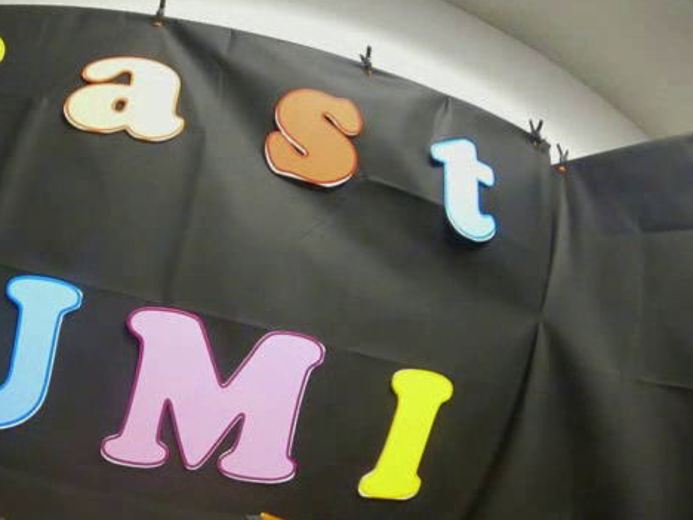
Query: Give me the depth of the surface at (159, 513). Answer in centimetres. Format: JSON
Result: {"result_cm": 67.2}
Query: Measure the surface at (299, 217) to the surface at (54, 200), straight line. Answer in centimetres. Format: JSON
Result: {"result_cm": 43.6}
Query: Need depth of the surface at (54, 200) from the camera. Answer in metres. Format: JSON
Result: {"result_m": 0.710}
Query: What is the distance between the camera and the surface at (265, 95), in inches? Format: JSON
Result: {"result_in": 36.2}
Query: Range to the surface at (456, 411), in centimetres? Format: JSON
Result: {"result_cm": 94.6}
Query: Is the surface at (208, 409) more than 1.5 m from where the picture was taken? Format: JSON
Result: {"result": false}
